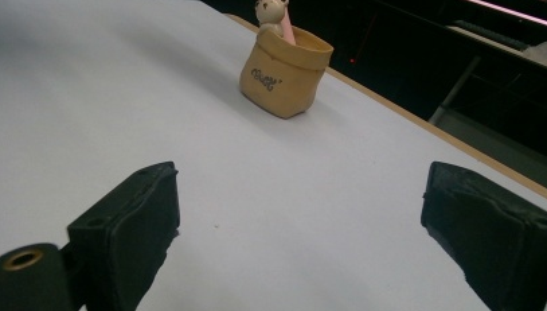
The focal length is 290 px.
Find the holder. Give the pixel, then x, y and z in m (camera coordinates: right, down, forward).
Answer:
[284, 70], at (0.011, -0.082, 0.284)

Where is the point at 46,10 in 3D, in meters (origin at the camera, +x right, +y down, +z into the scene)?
(-0.280, -0.179, 0.361)

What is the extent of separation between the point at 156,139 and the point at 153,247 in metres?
0.169

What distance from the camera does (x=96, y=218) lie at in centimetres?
6.1

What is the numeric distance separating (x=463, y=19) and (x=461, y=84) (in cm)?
28.9

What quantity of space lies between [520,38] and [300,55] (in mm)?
1436

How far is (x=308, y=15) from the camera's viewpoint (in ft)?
5.266

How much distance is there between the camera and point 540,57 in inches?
37.38

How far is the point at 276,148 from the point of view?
0.871 feet

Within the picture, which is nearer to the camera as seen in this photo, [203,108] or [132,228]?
[132,228]

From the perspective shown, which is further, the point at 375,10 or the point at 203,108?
the point at 375,10

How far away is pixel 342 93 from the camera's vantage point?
0.426 m

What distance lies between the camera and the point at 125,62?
313 millimetres

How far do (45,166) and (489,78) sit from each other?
5.609ft

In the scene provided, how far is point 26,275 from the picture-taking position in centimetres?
5.0

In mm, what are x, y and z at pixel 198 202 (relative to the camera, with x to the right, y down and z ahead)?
(-49, 31, 191)

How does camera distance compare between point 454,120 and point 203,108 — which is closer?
point 203,108

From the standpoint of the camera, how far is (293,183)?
0.232m
